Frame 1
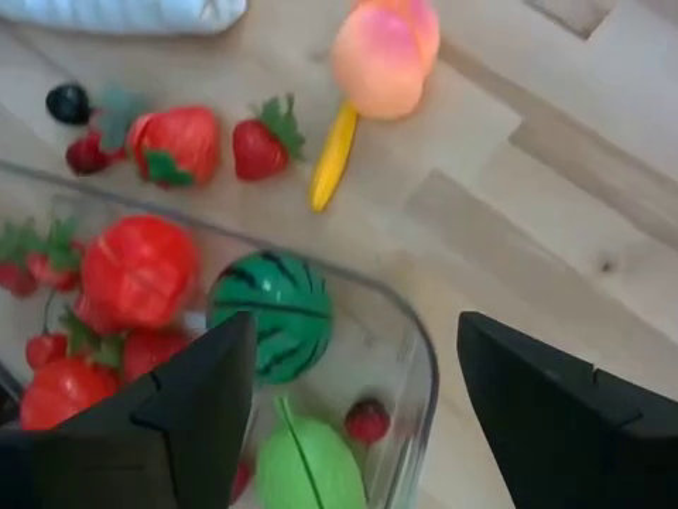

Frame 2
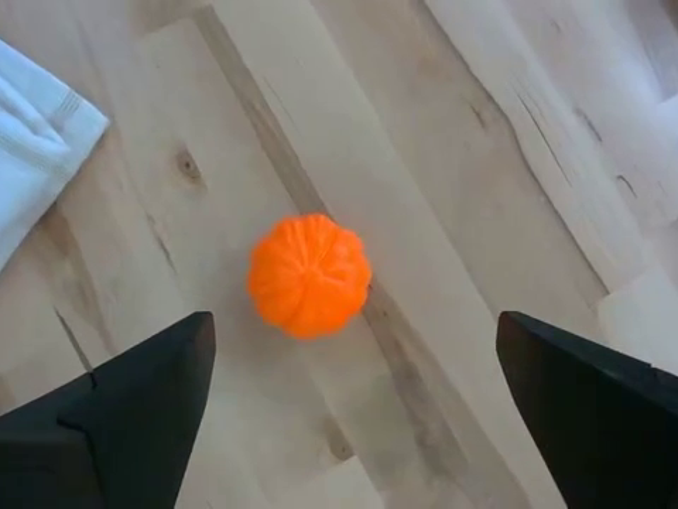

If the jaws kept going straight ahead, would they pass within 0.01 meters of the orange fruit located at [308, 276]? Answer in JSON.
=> {"value": false}
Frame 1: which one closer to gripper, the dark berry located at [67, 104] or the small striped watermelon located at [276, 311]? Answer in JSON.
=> {"value": "small striped watermelon"}
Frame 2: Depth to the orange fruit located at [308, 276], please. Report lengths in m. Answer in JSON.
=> {"value_m": 0.179}
